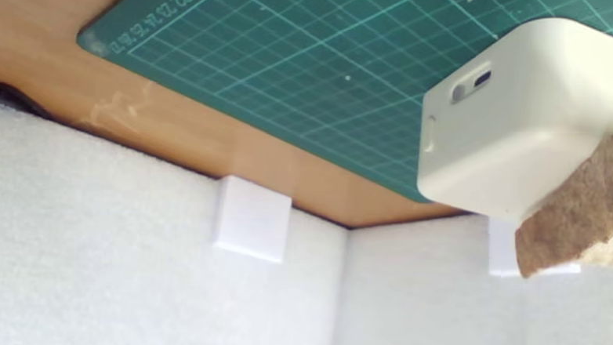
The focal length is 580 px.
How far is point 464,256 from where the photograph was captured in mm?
505

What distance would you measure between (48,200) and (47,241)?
30 millimetres

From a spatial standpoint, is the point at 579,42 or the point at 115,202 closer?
the point at 579,42

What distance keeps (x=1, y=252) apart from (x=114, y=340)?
0.348 feet

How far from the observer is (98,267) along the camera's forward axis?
0.463m

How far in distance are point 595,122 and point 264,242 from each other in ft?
1.190

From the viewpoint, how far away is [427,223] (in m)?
0.547

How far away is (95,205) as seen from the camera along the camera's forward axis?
46.7cm

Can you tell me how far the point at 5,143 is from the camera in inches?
17.06

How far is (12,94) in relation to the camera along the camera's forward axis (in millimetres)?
422

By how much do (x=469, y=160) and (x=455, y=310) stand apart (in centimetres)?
25.7

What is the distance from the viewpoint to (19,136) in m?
0.440

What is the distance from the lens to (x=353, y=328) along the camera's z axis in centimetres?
58.2

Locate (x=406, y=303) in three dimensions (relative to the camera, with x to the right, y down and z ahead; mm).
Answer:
(93, 123, 539)

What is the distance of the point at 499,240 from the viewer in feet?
1.562

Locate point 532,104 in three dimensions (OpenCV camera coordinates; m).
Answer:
(0.096, -0.029, 0.243)

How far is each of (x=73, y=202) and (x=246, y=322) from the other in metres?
0.186

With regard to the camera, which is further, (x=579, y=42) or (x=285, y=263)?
(x=285, y=263)

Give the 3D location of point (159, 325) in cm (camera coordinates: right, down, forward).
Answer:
(-12.1, 12.6, 48.6)

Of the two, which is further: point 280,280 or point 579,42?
point 280,280

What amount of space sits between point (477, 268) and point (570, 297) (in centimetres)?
8.6
